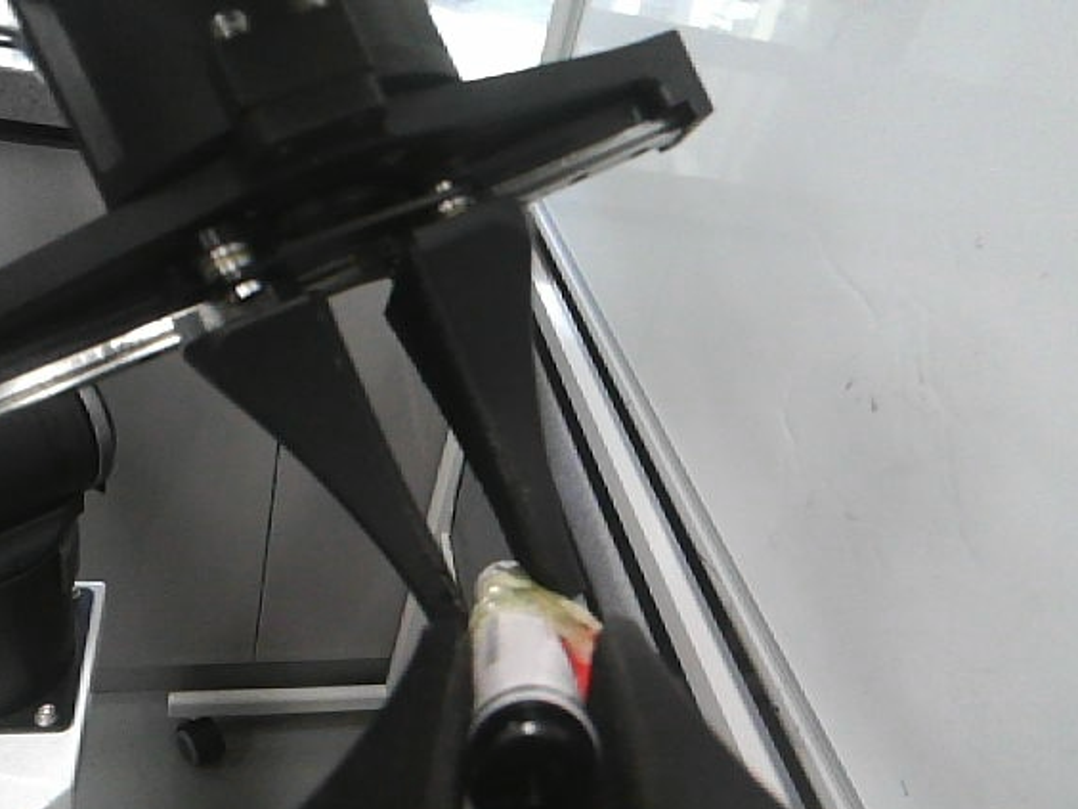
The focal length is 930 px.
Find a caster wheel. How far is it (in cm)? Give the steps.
Location: (197, 737)
Opposite edges: (195, 719), (205, 765)
Size in pixels = √((205 - 195)² + (765 - 719)²) = 47 px
Physical size ≈ 6.1 cm
Depth = focal length × physical size / size in pixels = 930 × 6.1 / 47 = 120.7 cm
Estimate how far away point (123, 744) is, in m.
1.23
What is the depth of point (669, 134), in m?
0.18
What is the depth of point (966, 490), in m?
0.32
